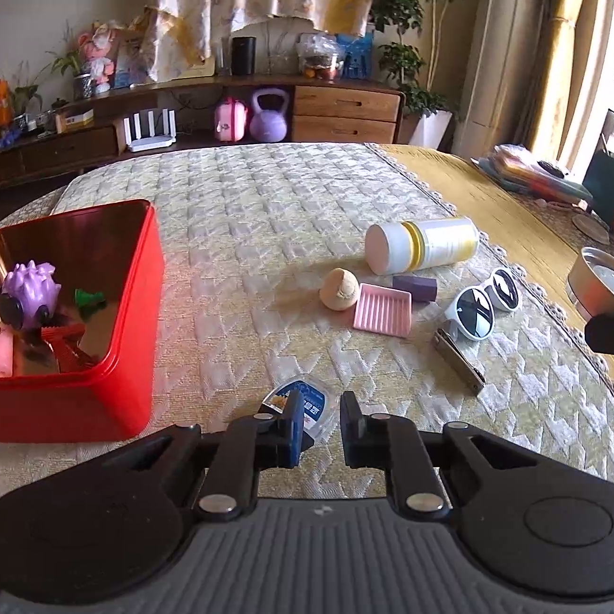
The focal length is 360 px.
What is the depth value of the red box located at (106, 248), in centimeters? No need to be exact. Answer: Maybe 27 centimeters.
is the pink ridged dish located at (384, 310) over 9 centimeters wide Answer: no
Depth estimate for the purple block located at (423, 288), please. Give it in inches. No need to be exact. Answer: I'd estimate 11 inches.
